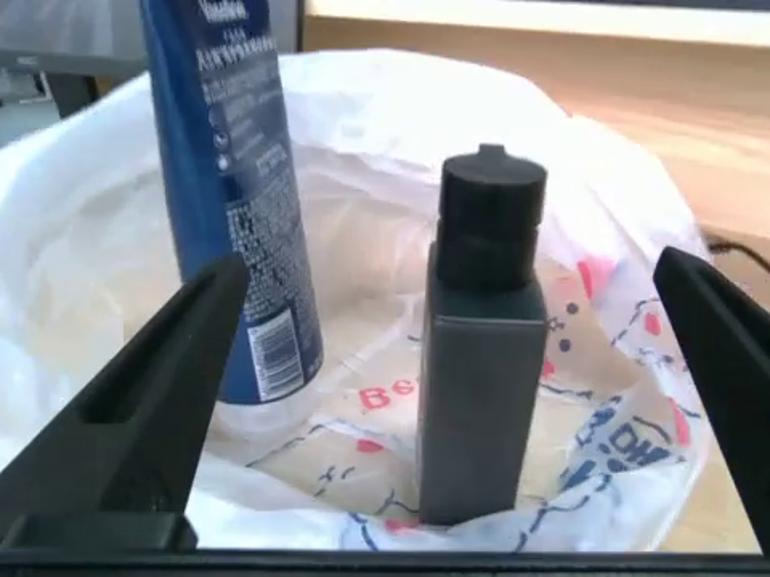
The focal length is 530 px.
> Give me the width of the barcode, please.
From the image, the width of the barcode is estimated at 0.018 metres.
> Let's figure out how wide the bottle at (485, 322) is.
Width-wise, the bottle at (485, 322) comes in at 0.034 metres.
> How long is the bottle at (485, 322) please?
The longest measurement of the bottle at (485, 322) is around 0.126 metres.
> Give me the range from the camera to the bottle at (485, 322).
Looking through the camera, the bottle at (485, 322) is about 0.147 metres away.
> What's the distance to the barcode from the camera position?
From the lens, the barcode is about 0.202 metres away.
